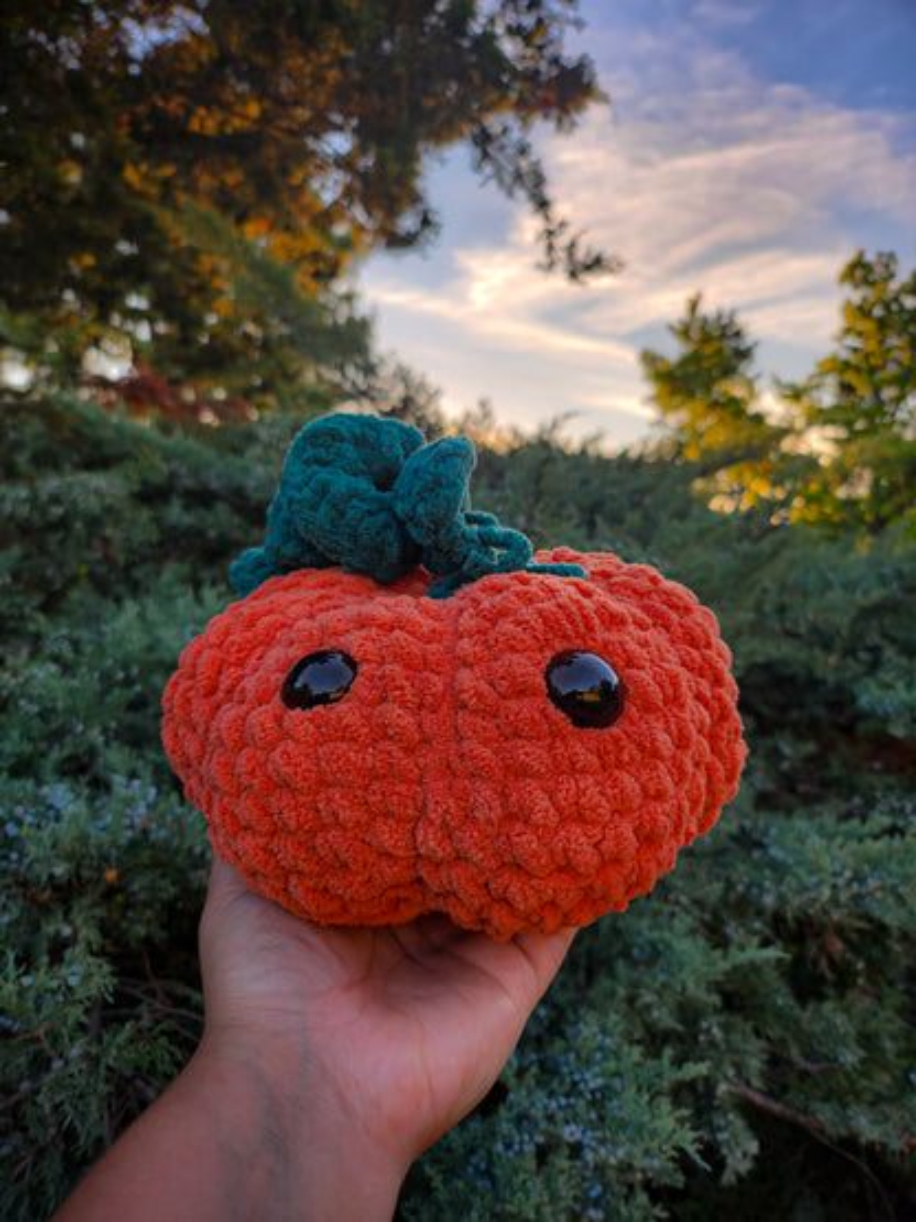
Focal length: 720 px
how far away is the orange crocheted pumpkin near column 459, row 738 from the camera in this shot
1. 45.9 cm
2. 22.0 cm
2.
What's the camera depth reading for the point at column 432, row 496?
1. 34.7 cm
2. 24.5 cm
2.
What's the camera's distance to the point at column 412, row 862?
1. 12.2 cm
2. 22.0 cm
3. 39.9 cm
2.
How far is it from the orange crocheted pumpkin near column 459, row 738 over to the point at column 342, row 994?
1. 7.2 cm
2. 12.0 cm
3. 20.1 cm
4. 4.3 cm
2.
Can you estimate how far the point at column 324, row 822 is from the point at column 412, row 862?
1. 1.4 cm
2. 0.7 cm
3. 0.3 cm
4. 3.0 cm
4.
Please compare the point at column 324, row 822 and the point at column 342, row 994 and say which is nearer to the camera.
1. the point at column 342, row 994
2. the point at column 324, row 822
2.
